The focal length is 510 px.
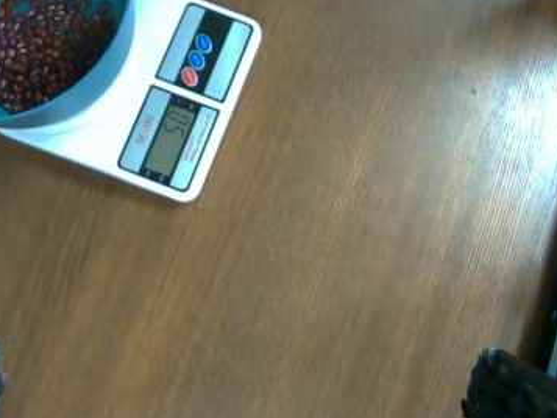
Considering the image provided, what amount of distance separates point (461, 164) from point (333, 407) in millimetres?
198

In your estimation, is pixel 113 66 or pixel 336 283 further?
pixel 336 283

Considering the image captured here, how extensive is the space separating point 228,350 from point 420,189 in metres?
0.182

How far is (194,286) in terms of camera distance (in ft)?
1.206

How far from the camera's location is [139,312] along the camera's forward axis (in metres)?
0.364

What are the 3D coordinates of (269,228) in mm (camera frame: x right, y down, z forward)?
(-8, 14, 376)

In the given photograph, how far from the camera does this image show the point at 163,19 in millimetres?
382

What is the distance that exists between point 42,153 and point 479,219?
1.098 feet

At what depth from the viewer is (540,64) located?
40.0 cm

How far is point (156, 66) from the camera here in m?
0.375

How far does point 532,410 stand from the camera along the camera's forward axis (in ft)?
0.275

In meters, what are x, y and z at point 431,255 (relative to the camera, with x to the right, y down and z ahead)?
(0.109, 0.033, 0.373)

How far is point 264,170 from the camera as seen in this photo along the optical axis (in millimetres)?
384

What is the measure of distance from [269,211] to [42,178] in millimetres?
178

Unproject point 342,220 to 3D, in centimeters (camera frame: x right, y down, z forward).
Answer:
(4.6, 0.8, 37.7)

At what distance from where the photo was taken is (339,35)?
404mm

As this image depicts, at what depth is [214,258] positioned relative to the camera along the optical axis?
37.2 cm

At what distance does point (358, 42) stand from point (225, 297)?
0.732 feet

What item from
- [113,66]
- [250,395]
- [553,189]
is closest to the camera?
[113,66]

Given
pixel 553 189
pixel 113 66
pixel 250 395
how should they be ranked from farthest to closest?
pixel 553 189
pixel 250 395
pixel 113 66

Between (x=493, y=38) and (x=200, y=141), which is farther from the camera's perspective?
(x=493, y=38)

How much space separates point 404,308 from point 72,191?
26.1 centimetres
